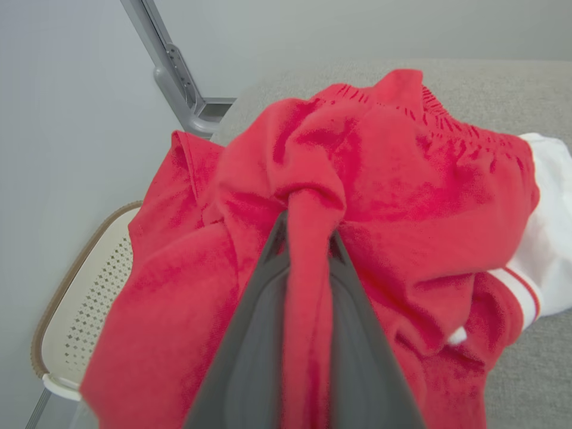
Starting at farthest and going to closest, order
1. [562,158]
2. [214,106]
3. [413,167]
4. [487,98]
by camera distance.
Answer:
[214,106] → [487,98] → [562,158] → [413,167]

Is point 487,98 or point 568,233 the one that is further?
point 487,98

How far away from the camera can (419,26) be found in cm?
54.5

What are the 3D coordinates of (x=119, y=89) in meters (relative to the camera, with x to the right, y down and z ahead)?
(-0.322, -0.243, 0.557)

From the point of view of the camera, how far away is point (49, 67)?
42.5 centimetres

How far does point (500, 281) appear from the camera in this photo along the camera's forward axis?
0.414 feet

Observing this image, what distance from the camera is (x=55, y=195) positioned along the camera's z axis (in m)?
0.458

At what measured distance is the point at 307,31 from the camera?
60.5cm

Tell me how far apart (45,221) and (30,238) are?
0.032 m

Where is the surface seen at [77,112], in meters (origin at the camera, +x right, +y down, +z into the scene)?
(-0.346, -0.170, 0.479)

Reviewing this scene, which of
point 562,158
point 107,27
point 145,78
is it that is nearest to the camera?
point 562,158

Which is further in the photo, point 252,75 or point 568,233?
point 252,75

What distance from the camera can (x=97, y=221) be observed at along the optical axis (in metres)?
0.536

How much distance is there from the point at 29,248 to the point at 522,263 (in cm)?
57.2

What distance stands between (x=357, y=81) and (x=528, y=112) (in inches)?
5.91

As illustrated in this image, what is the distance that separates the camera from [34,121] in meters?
0.416

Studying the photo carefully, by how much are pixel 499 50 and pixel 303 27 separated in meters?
0.400

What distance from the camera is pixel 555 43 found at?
505 mm

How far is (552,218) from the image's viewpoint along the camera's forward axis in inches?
5.56

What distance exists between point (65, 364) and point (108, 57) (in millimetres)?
517

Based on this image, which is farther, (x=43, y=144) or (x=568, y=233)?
(x=43, y=144)

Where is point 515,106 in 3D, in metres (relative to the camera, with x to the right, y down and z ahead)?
(0.187, -0.088, 0.224)

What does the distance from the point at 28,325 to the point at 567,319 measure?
0.608 metres
